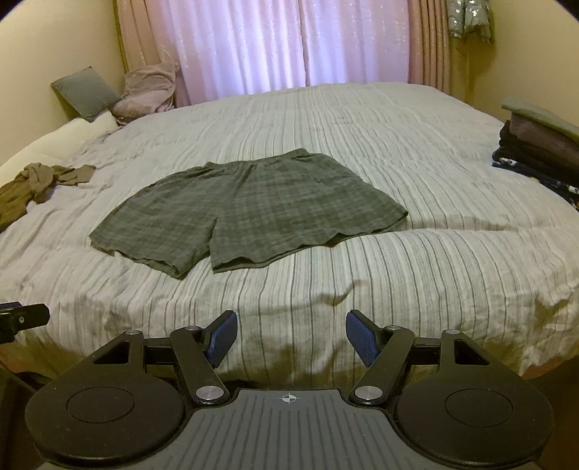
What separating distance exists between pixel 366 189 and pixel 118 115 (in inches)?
67.34

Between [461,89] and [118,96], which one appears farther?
[461,89]

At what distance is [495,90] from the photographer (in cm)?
133.7

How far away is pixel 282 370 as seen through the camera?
0.26 metres

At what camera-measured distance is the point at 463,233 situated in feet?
1.05

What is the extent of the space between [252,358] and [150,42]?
2.27 m

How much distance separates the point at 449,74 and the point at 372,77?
65.5cm

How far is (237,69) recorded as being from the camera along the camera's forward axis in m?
1.63

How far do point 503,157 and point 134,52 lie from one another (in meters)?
2.36

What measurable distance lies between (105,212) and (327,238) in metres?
0.47

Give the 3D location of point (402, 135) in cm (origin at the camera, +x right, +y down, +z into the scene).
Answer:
(31.0, -32.1, 65.2)

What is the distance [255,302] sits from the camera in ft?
0.89

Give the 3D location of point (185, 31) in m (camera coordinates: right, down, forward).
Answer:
(-0.763, -1.605, 1.364)

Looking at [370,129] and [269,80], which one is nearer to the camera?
[370,129]

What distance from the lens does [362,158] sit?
555 mm

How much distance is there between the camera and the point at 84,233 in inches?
17.39

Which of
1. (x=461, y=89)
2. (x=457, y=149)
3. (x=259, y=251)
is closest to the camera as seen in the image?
(x=259, y=251)

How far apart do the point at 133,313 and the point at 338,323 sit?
9.44 inches

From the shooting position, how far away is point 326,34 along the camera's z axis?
1451 millimetres

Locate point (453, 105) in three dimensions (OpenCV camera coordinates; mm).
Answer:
(730, -656, 919)

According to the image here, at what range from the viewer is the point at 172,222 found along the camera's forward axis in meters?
0.41

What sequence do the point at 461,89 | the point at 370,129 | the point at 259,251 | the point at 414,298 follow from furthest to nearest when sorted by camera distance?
the point at 461,89 → the point at 370,129 → the point at 259,251 → the point at 414,298

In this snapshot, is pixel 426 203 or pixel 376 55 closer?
pixel 426 203
